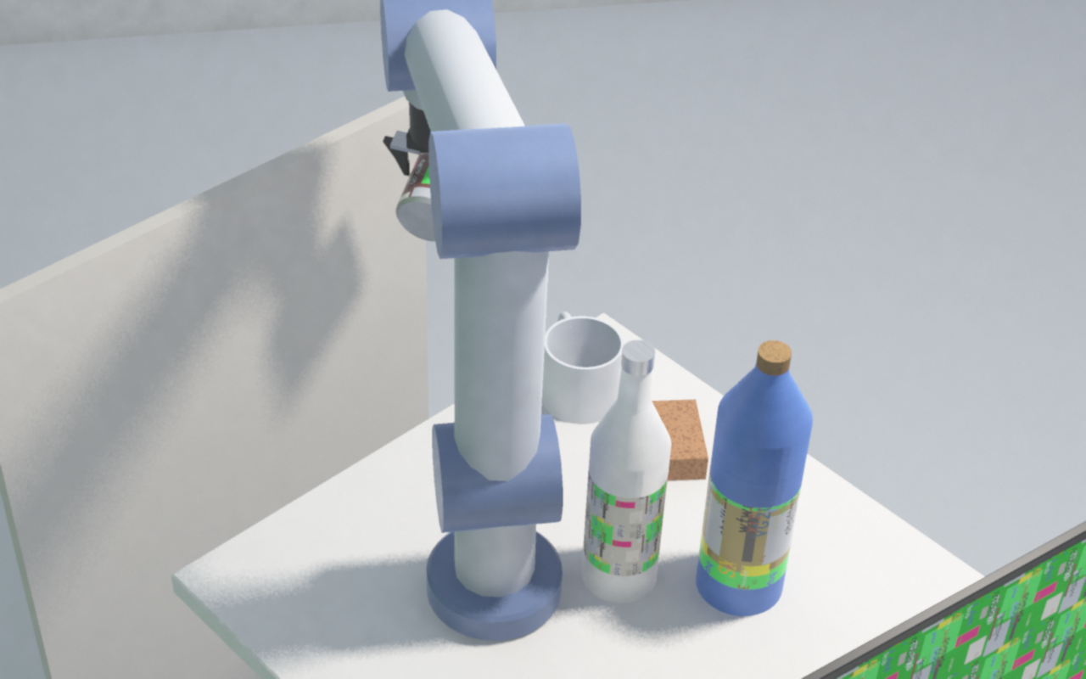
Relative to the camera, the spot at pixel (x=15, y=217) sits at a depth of 3.54 meters.
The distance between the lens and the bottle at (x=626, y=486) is 1.68 meters.
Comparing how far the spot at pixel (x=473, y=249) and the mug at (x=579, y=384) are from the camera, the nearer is the spot at pixel (x=473, y=249).
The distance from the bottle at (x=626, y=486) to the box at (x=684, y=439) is 0.25 meters.
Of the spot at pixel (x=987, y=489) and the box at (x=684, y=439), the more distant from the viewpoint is the spot at pixel (x=987, y=489).
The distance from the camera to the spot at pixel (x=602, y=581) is 1.77 meters.
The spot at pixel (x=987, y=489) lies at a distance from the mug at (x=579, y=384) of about 1.35 meters.
